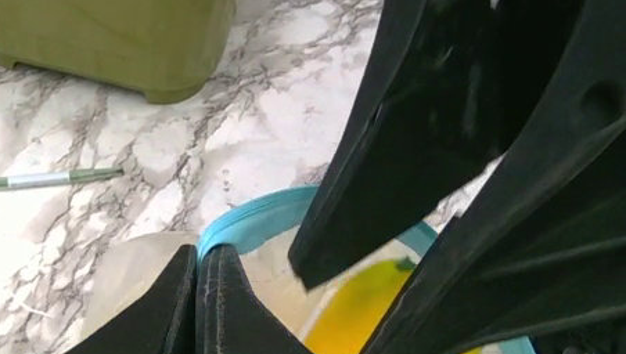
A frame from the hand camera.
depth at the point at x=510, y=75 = 17.7 cm
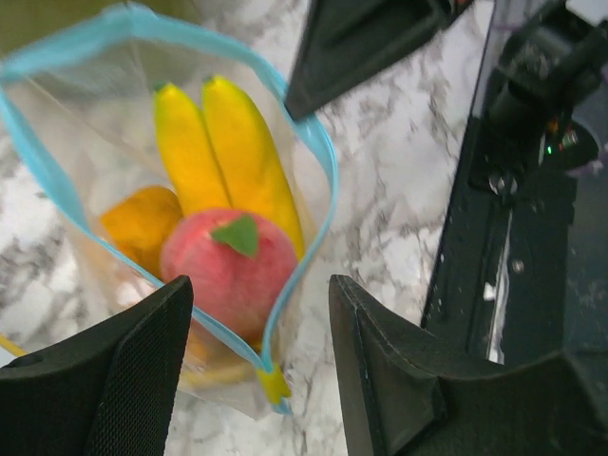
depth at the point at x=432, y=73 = 55.7 cm
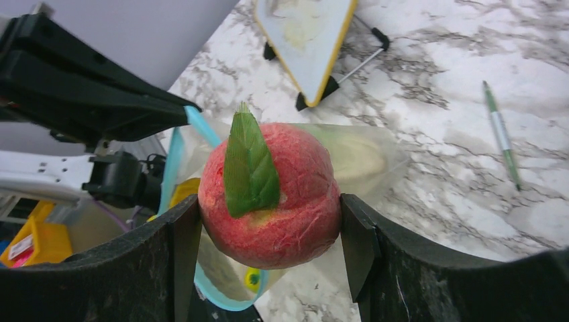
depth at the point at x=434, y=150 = 36.0 cm
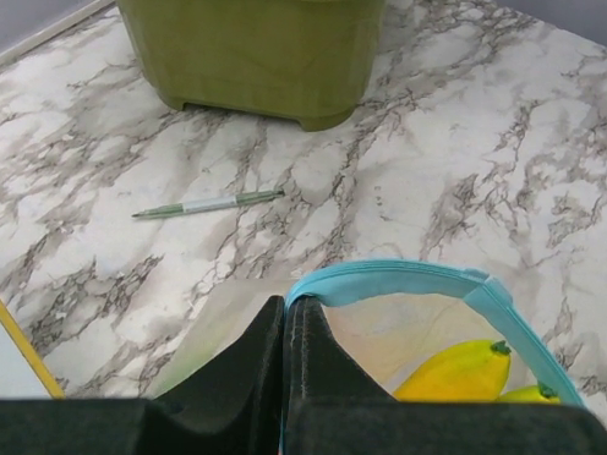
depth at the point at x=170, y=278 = 44.5 cm
